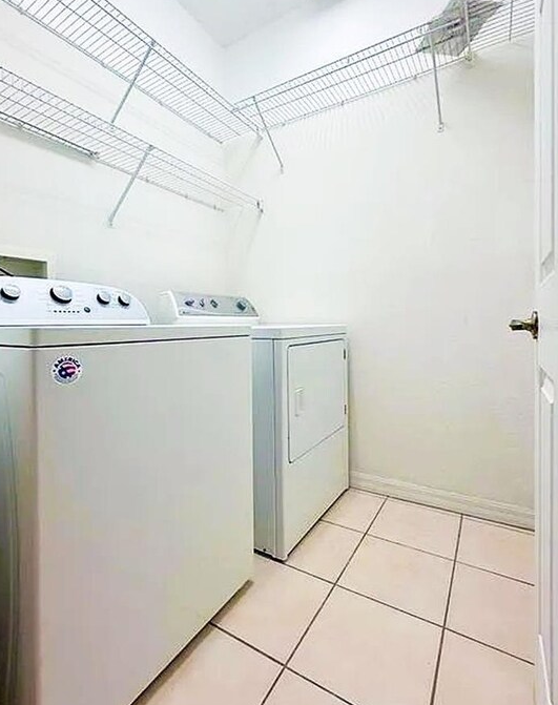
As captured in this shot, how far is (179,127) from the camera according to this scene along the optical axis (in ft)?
6.67

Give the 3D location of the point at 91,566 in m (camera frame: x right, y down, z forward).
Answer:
(-0.40, 0.45, 0.82)

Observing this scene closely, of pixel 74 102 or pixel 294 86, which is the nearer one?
pixel 74 102

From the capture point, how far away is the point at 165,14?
1.94 m

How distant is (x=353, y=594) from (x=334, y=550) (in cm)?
26

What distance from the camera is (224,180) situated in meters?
2.38

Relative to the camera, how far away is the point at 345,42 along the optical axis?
1.95 metres

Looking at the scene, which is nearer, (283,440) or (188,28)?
(283,440)

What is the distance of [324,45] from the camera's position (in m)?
2.00

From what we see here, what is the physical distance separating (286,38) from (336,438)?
93.5 inches

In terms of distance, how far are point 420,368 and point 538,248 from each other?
1048 mm

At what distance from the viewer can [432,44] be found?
1544 millimetres

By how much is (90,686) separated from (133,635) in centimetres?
11

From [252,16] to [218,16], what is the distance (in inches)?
8.3

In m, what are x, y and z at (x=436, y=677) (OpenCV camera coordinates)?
(0.41, 0.84, 1.03)

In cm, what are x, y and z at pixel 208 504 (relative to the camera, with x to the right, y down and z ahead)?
(-21, 45, 113)

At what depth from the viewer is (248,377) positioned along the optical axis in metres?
1.29

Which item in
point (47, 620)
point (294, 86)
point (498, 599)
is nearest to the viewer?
point (47, 620)

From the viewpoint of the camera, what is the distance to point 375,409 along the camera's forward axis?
2.02 meters

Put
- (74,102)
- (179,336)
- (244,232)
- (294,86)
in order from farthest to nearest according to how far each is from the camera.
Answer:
(244,232) → (294,86) → (74,102) → (179,336)

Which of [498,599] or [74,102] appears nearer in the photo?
[498,599]

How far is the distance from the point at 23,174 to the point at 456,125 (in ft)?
6.25

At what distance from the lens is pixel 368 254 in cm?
196
